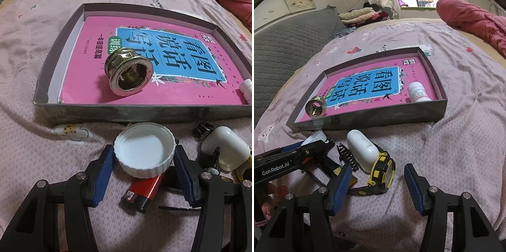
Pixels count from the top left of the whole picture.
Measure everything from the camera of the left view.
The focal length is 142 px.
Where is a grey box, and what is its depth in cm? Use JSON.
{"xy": [148, 111], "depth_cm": 11.5}
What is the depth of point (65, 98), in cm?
12.2
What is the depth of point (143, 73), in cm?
13.4
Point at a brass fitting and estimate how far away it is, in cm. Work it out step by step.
Position in the image: (129, 74)
Edge pixels: (113, 93), (137, 54)
Size in pixels = sqrt((137 - 113)^2 + (93 - 54)^2) = 46 px
Real size ≈ 4.1 cm
Distance from the camera = focal length * real size / size in pixels = 142 * 4.1 / 46 = 12.7 cm
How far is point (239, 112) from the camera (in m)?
0.153
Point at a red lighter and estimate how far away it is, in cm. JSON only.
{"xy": [143, 192], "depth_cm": 9.9}
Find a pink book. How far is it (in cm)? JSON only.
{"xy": [186, 91], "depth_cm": 16.4}
